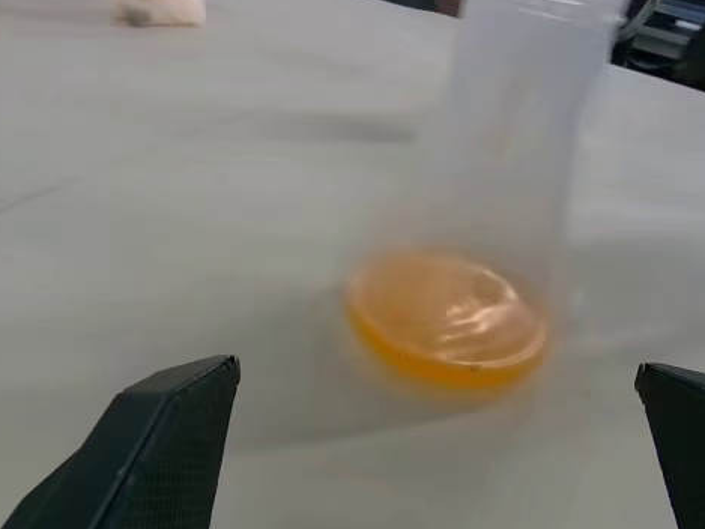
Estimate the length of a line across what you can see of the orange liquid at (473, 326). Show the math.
Physical size ≈ 8.0 cm
Opposite edges: (348, 293), (545, 346)
Size in the image = √((545 − 348)² + (346 − 293)²) = 204 px
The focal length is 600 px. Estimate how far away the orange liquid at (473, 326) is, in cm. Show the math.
Depth = focal length × physical size ÷ size in the image = 600 × 8.0 ÷ 204 = 23.5 cm
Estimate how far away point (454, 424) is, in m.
0.198
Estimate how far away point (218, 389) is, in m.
0.090
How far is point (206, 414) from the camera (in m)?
0.084
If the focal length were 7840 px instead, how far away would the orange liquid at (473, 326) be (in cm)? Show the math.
Depth = focal length × physical size ÷ size in the image = 7840 × 8.0 ÷ 204 = 307.5 cm
